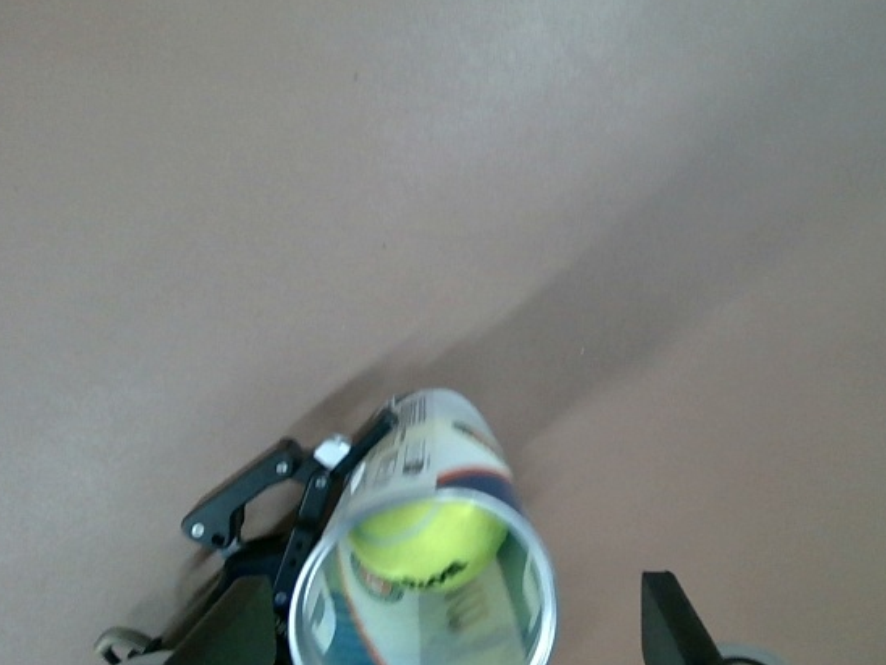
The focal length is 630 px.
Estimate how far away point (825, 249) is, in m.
0.39
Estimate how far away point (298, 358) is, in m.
0.36
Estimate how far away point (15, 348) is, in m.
0.34
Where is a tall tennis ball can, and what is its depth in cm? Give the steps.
Position in the image: (422, 617)
Edges: (329, 524), (553, 639)
Span in pixels = sqrt((553 - 329)^2 + (639 - 524)^2) = 252 px
Physical span ≈ 7.3 cm
Distance from the camera = focal length * physical span / span in pixels = 630 * 7.3 / 252 = 18.2 cm
